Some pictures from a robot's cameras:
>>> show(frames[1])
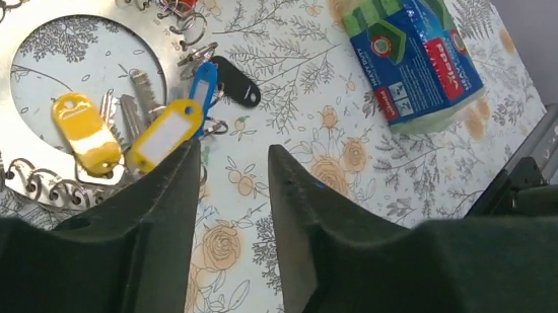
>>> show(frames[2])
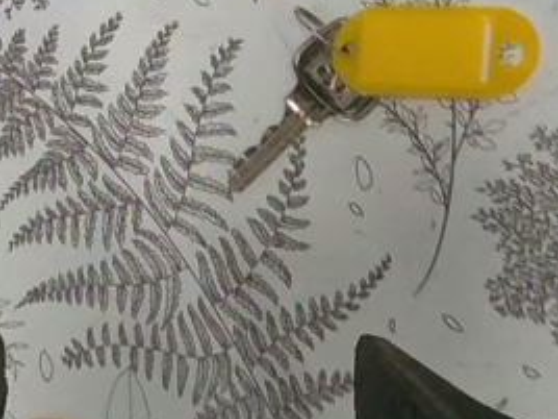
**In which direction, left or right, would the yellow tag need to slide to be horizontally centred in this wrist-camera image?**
left

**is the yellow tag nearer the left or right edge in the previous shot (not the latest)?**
left

